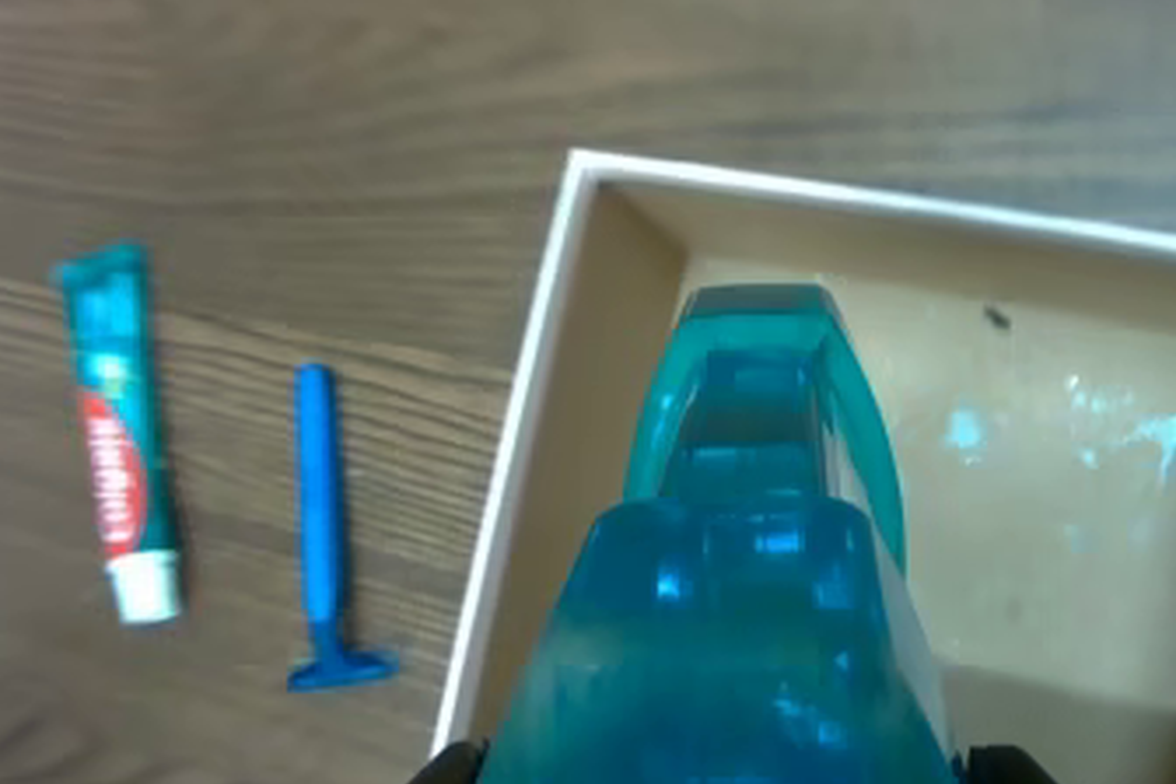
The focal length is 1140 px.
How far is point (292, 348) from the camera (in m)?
0.420
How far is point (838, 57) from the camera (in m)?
0.382
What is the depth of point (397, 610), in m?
0.396
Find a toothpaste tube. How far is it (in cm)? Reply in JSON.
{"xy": [110, 313], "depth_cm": 42.9}
